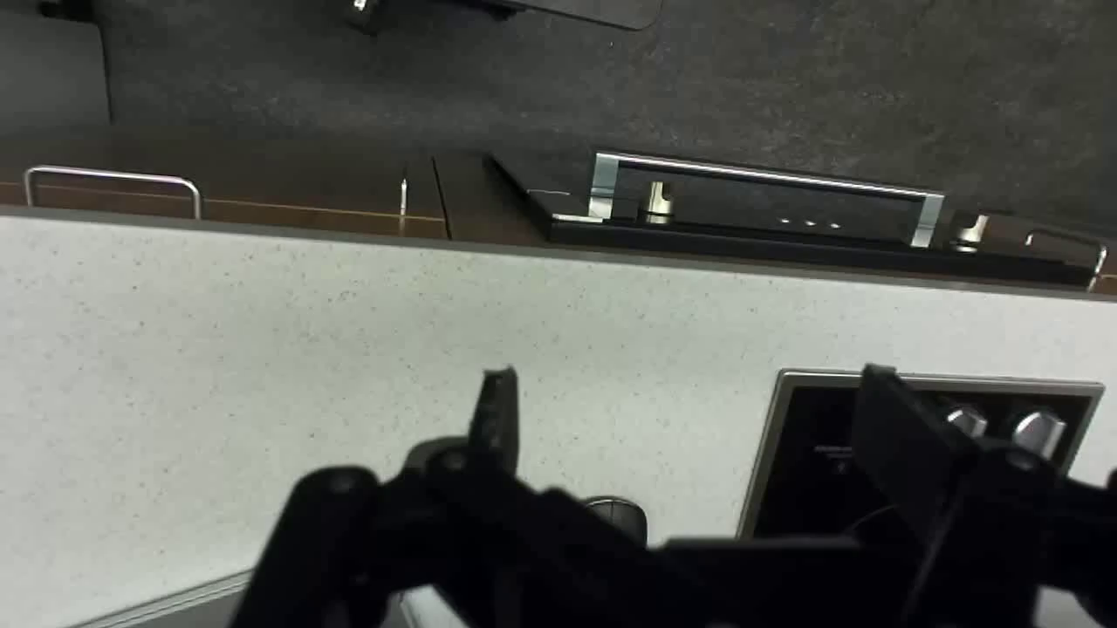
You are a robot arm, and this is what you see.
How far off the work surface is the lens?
The camera is at 38.1 centimetres.
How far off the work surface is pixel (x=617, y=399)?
It's 0.0 centimetres up.
